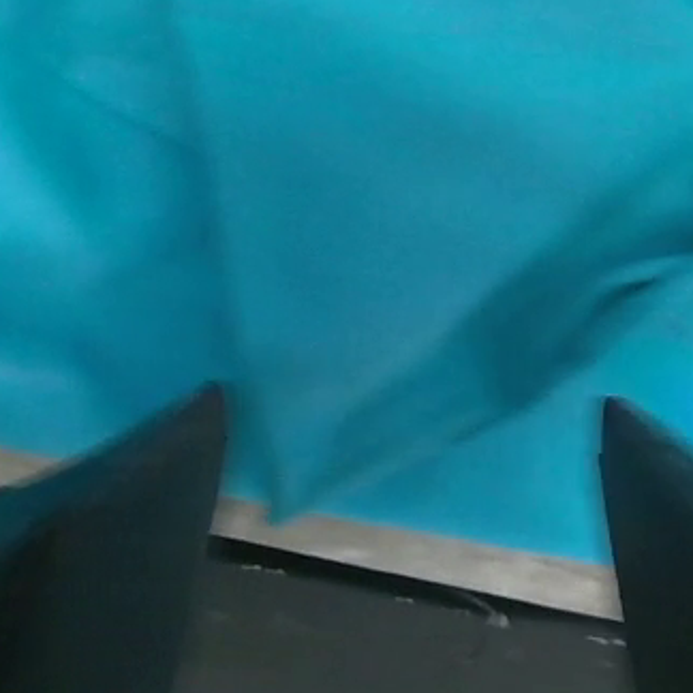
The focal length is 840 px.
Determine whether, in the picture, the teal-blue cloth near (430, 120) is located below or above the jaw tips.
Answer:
above
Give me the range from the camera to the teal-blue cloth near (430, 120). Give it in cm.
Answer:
17.8
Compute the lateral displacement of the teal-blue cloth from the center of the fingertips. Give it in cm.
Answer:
right: 0.2
